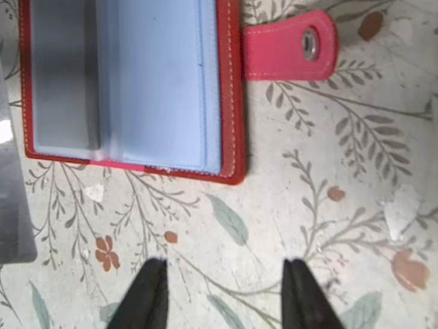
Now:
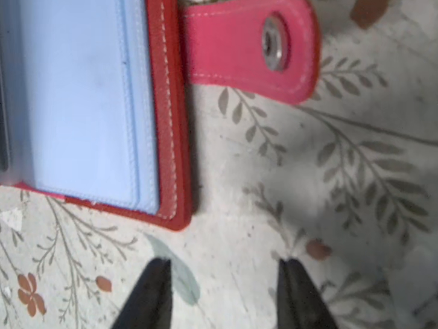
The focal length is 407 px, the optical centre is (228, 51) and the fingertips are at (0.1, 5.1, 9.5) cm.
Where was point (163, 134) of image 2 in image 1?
[226, 115]
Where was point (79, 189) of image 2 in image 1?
[158, 161]
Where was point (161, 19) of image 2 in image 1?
[228, 34]
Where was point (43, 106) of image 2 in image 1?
[132, 99]
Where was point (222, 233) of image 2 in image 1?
[267, 188]
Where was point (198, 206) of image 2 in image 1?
[249, 169]
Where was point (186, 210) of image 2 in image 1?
[241, 171]
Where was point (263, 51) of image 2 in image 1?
[303, 49]
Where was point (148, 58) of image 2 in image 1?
[217, 62]
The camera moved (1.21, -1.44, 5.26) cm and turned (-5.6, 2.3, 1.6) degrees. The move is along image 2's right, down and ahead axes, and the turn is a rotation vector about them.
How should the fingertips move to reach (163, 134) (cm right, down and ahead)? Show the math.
Match in image 1: (226, 115)
Lens distortion: small
With the camera's turn undone = (226, 115) rotated by (5.6, -2.3, -1.6) degrees = (211, 75)
Parallax in y = 75 - 134 = -59 px
Pixels from centre = 75 - 51 = 24 px
Depth = (focal length × move down - pixels from centre × move ahead) / parallax = (407 × (-1.44) - 24 × 5.26) / (-59) = (-586.08 - 126.24) / (-59) = -712.32 / (-59) = 12.1 cm
Right of the camera ≈ -1.9 cm
Down from the camera ≈ 2.3 cm
From the fingertips = (right, down, depth) - fingertips = (-1.9, 2.3, 12.1) - (0.1, 5.1, 9.5) = (-2.0, -2.8, 2.6) cm
Between the fingers? no
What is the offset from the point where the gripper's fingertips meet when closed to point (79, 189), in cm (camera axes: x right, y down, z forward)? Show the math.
Match in image 1: (158, 161)
Lens distortion: small
With the camera's turn undone = (158, 161) rotated by (5.6, -2.3, -1.6) degrees = (145, 122)
Parallax in y = 122 - 189 = -67 px
Pixels from centre = 122 - 51 = 71 px
Depth = (focal length × move down - pixels from centre × move ahead) / parallax = (407 × (-1.44) - 71 × 5.26) / (-67) = (-586.08 - 373.46) / (-67) = -959.54 / (-67) = 14.3 cm
Right of the camera ≈ -5.2 cm
Down from the camera ≈ 4.5 cm
From the fingertips = (right, down, depth) - fingertips = (-5.2, 4.5, 14.3) - (0.1, 5.1, 9.5) = (-5.3, -0.6, 4.8) cm
Between the fingers? no
